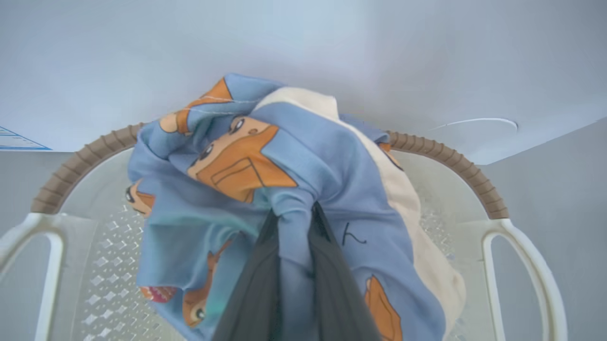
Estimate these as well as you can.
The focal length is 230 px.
Can you tell how much farther the camera is from the surface at (544, 233) than from the surface at (51, 319)?
1: 176 millimeters 2: 337 millimeters 3: 92 millimeters 4: 48 millimeters
Answer: 1
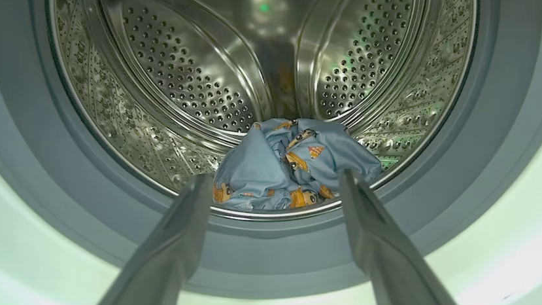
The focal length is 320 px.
Can you tell how much farther the camera is from the surface at (350, 21) than from the clothes at pixel (291, 162)?
1: 67 millimeters 2: 95 millimeters 3: 133 millimeters
Answer: 1
